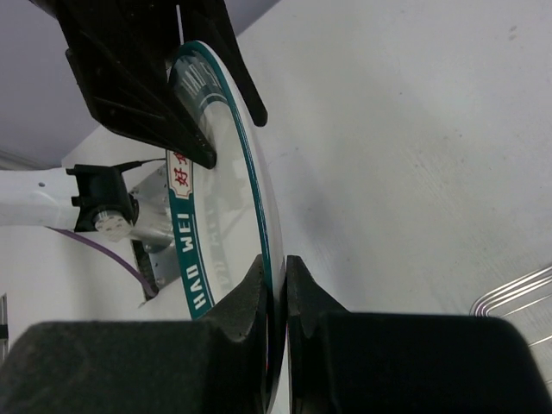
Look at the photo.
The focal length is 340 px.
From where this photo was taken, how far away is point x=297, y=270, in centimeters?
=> 11.8 cm.
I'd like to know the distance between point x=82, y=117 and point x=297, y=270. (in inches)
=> 28.3 in.
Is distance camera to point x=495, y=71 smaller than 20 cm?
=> No.
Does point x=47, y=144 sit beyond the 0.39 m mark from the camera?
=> Yes.
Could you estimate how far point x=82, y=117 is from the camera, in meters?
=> 0.676 m.
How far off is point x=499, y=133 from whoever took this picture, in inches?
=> 14.4 in.
